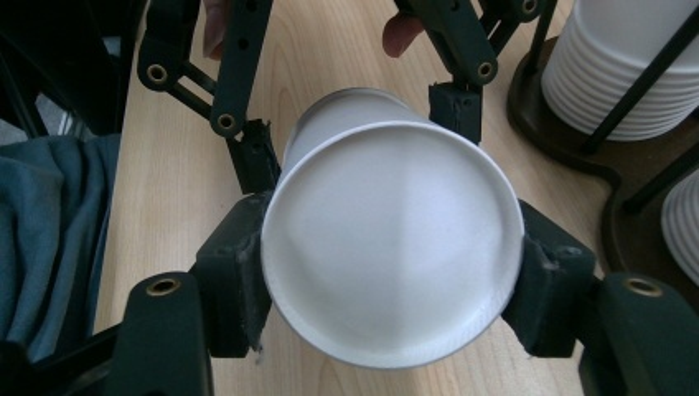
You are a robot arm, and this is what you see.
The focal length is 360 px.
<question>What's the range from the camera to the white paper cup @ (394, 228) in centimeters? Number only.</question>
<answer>7.5</answer>
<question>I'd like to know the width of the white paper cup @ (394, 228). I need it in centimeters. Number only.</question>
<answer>5.4</answer>
